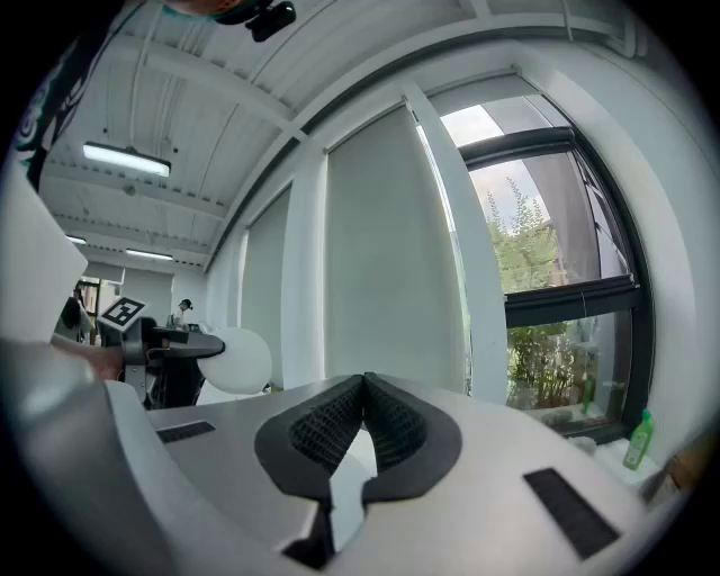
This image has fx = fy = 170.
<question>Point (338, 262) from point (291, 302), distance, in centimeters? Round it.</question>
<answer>37 cm or so.</answer>
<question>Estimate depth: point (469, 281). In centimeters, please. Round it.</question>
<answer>Roughly 48 cm.</answer>
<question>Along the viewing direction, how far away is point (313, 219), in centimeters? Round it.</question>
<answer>I'd estimate 109 cm.</answer>
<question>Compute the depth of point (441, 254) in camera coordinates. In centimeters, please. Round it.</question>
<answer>The camera is 67 cm from point (441, 254).</answer>
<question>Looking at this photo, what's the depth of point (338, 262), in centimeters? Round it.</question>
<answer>Roughly 104 cm.</answer>
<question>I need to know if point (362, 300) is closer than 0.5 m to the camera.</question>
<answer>no</answer>
